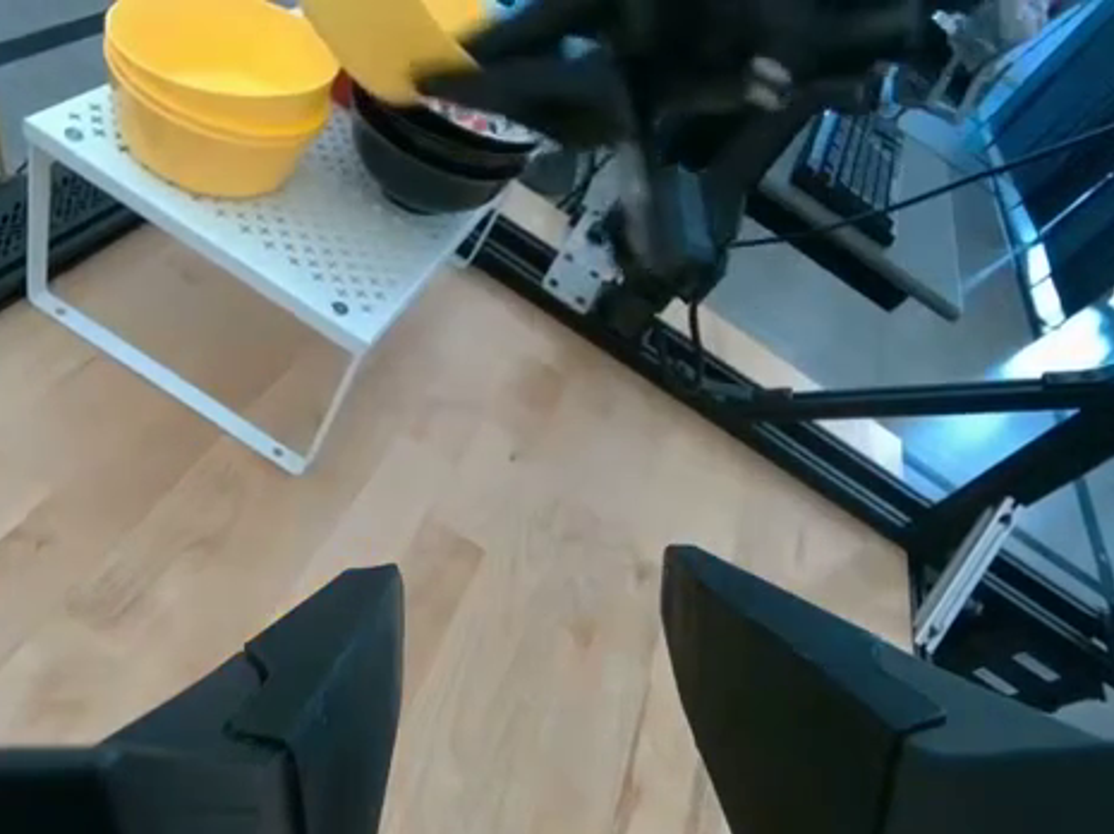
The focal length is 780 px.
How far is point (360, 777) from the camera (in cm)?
8.0
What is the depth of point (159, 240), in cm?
58.4
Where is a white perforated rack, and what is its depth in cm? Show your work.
Pixel: (317, 243)
Edge pixels: (47, 111), (377, 340)
Apparent size = √((377 - 47)² + (340 - 111)²) = 402 px
Real size ≈ 21.6 cm
Distance from the camera = focal length · real size / apparent size = 780 · 21.6 / 402 = 41.9 cm
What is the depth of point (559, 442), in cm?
63.7
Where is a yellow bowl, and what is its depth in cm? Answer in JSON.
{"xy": [233, 61], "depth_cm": 44.7}
